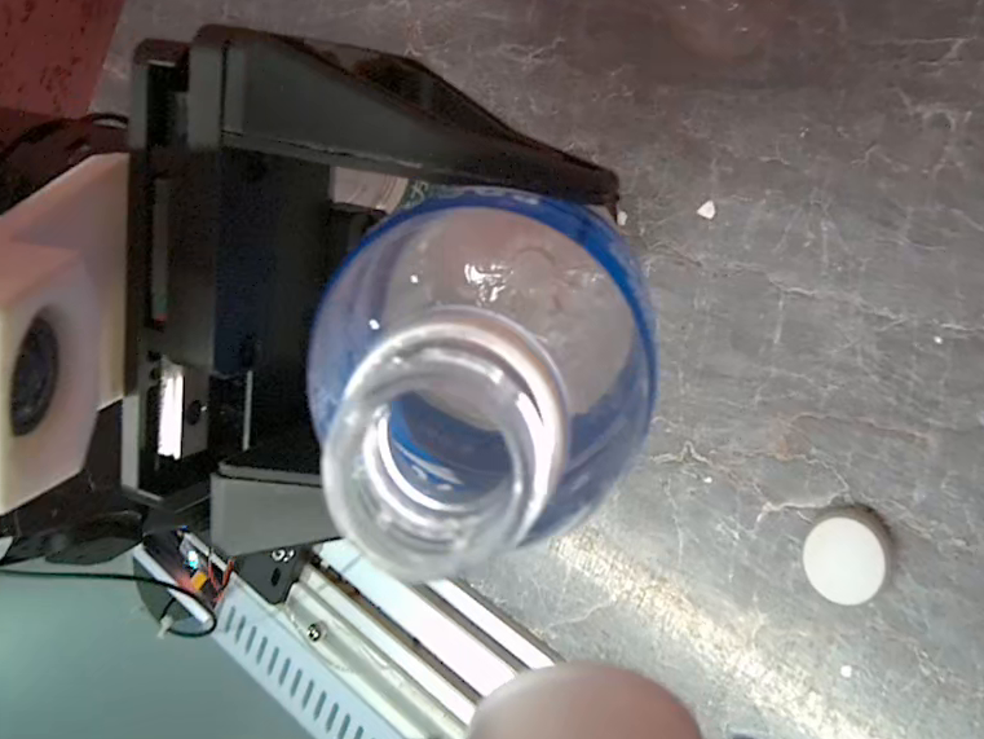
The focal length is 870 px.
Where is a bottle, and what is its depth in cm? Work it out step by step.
Location: (480, 369)
Opposite edges: (453, 190), (512, 548)
Size in the image = √((512 − 453)² + (548 − 190)²) = 363 px
Physical size ≈ 6.0 cm
Distance = focal length × physical size / size in the image = 870 × 6.0 / 363 = 14.4 cm
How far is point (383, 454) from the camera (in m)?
0.137
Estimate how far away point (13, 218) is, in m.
0.149
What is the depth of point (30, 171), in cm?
22.0
